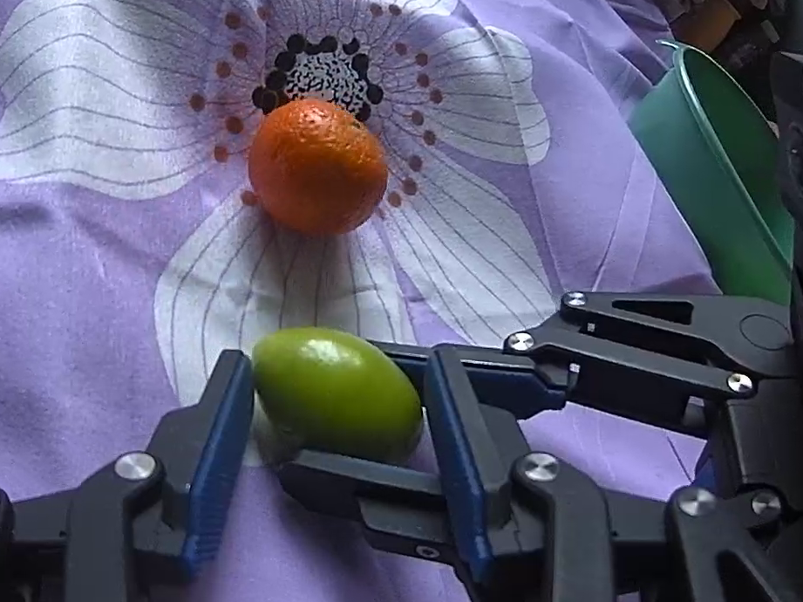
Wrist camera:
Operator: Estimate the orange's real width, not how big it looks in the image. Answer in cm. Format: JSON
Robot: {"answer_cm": 4.0}
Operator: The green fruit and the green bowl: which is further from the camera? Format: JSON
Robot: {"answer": "green bowl"}
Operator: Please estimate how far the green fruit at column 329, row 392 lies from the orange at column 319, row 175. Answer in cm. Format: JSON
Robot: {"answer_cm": 5.9}
